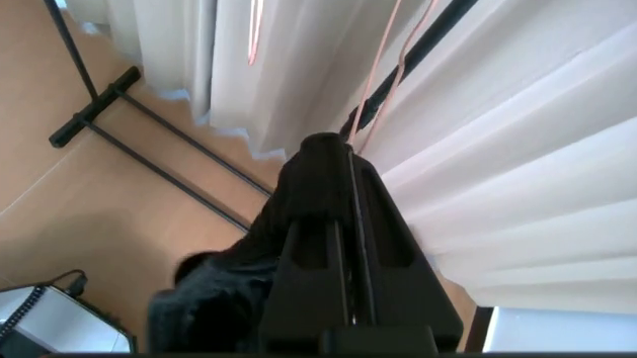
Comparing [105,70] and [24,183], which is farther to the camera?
[105,70]

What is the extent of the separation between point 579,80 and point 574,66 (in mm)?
36

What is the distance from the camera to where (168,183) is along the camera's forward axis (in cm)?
120.9

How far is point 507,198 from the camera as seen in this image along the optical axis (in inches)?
33.01

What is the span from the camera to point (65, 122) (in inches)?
45.60

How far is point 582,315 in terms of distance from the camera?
105.0 centimetres

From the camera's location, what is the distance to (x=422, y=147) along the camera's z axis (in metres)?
0.821

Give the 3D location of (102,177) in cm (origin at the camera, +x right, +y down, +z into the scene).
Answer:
(-75.6, -0.5, 114.3)

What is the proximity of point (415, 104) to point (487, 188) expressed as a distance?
281 millimetres

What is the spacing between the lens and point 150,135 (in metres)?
1.243

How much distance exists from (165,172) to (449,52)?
39.92 inches

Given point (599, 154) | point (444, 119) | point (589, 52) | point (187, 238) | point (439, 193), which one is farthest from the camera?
point (187, 238)

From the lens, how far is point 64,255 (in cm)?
103.6

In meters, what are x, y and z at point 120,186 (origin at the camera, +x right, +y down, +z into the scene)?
(-0.699, 0.027, 1.152)

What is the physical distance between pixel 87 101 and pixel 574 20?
1.429 m

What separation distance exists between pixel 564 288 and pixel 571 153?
64.0cm

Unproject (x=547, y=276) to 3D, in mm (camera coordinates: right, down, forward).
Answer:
(716, 306, 1027)

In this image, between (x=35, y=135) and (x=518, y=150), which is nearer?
(x=518, y=150)

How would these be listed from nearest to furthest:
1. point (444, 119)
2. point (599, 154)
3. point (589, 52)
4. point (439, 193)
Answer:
point (589, 52)
point (599, 154)
point (444, 119)
point (439, 193)

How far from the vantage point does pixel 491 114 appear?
653 millimetres

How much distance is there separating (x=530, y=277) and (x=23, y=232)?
5.367ft

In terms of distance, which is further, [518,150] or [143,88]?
[143,88]

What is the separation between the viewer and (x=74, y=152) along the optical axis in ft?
3.731
